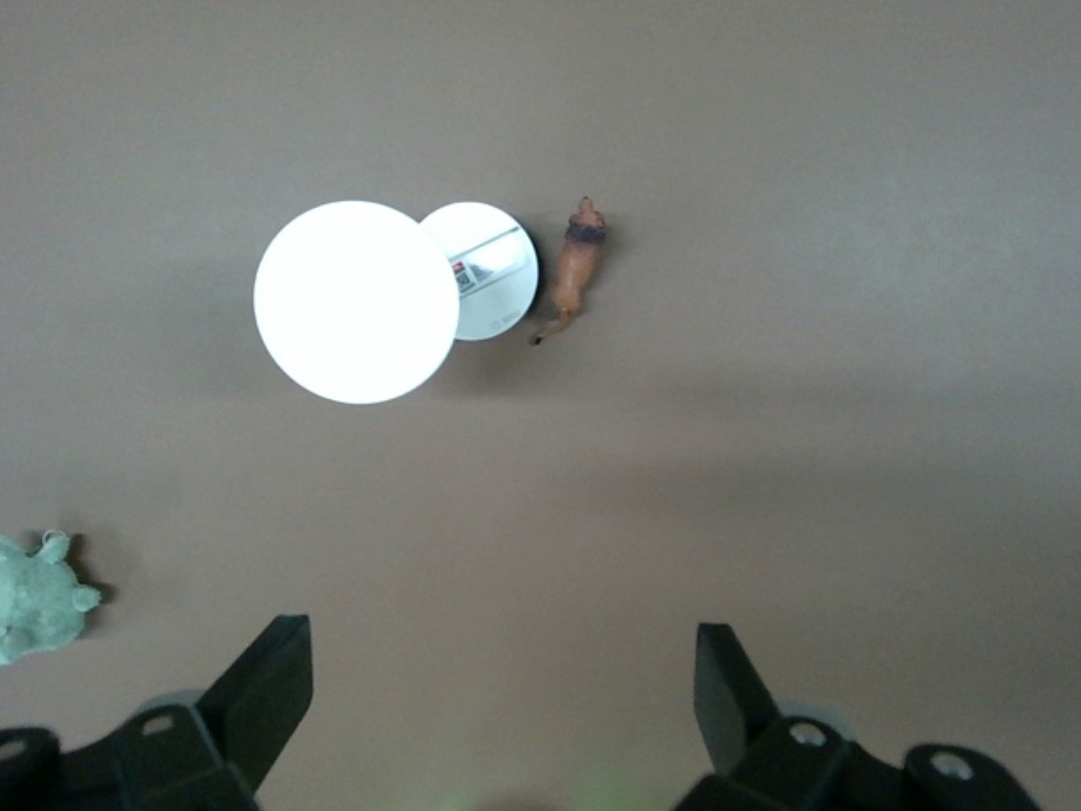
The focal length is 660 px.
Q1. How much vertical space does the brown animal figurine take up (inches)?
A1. 2.9

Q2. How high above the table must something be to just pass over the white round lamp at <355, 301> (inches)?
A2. 8.9

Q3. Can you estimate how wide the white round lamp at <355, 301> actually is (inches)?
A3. 4.6

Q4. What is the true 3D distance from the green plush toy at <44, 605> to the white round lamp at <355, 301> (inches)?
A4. 19.0

